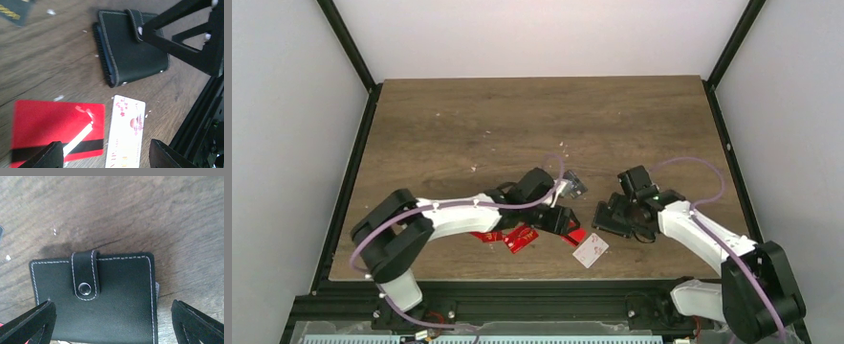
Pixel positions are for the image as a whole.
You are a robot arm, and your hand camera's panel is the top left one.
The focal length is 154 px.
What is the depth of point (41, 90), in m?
0.130
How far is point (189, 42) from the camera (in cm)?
28.8
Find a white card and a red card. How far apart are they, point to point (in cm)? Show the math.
White card: at (126, 133), depth: about 18.4 cm
Red card: at (57, 129), depth: about 13.6 cm
Offset in the image plane: about 7.0 cm
Depth offset = 18.4 - 13.6 = 4.8 cm
Distance = sqrt(offset in the image plane^2 + depth offset^2) = sqrt(7.0^2 + 4.8^2) = 8.5 cm
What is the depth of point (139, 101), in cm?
20.0
